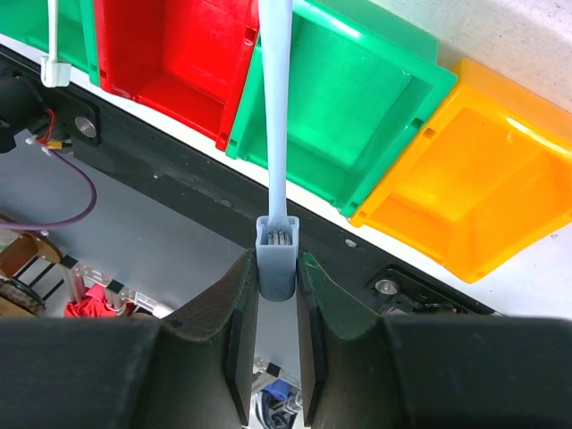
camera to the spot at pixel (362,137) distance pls 0.334m
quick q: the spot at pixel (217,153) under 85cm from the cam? yep
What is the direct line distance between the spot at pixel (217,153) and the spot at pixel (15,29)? 0.220m
